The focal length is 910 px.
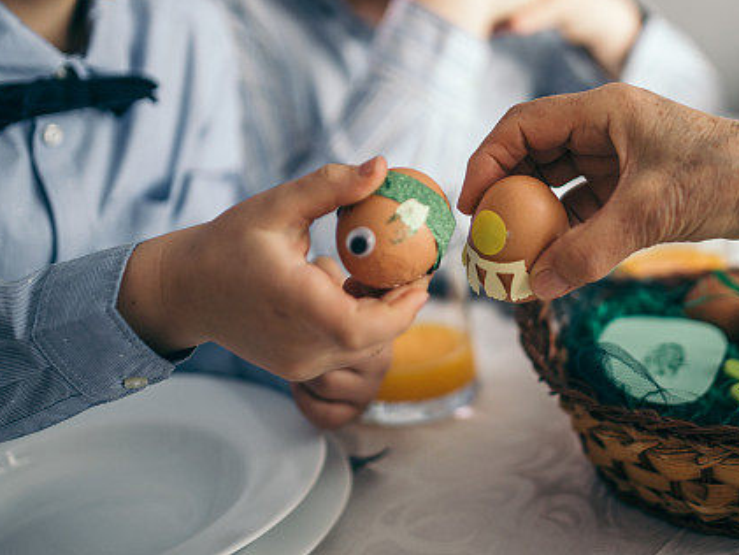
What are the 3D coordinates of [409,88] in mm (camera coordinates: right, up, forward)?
(54, 254, 1209)

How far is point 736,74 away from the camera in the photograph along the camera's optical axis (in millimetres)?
2619

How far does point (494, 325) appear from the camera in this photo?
0.98 m

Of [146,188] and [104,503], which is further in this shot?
[146,188]

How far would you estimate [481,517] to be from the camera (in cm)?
65

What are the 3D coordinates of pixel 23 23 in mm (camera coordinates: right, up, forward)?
(-323, 240, 892)

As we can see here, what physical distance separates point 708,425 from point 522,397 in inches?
11.1

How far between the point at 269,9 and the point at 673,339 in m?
0.99

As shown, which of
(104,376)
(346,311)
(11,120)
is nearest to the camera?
(346,311)

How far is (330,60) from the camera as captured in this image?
4.82 feet

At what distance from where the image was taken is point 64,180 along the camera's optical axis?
2.99ft

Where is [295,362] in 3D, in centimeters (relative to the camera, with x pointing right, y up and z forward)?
(-4, -5, 58)

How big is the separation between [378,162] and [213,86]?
1.92 ft

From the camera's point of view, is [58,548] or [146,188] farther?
[146,188]

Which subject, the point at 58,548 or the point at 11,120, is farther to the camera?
the point at 11,120

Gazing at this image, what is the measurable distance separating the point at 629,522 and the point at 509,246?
21 cm

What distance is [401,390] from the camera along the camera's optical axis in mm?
808

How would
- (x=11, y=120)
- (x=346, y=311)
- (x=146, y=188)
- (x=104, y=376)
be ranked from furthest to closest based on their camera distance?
(x=146, y=188), (x=11, y=120), (x=104, y=376), (x=346, y=311)

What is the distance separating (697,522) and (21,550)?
1.49 feet

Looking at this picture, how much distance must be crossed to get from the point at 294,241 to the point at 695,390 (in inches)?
11.5

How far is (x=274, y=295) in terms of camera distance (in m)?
0.56

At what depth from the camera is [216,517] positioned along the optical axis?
656 millimetres

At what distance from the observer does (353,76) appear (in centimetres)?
148
